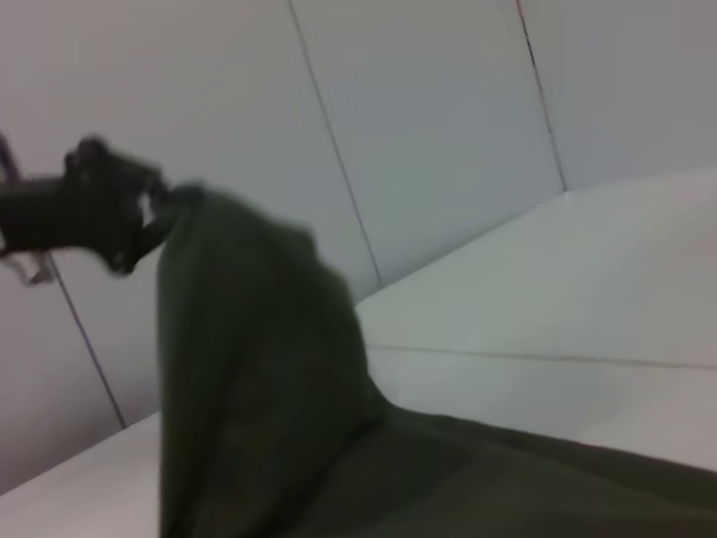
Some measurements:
For this image, is the lifted cloth at (243, 364) less than 100 centimetres away from the camera? True or false?
True

For this image, is the table at (564, 293) less than 100 centimetres away from the camera? True or false?
True

For this image, is pixel (459, 200) less than 230 centimetres away from the camera? True or false?
True

For this image, is pixel (77, 7) less than 60 centimetres away from the camera? True or false?
False

For this image, is pixel (543, 417) less than 100 centimetres away from the camera? True or false?
True

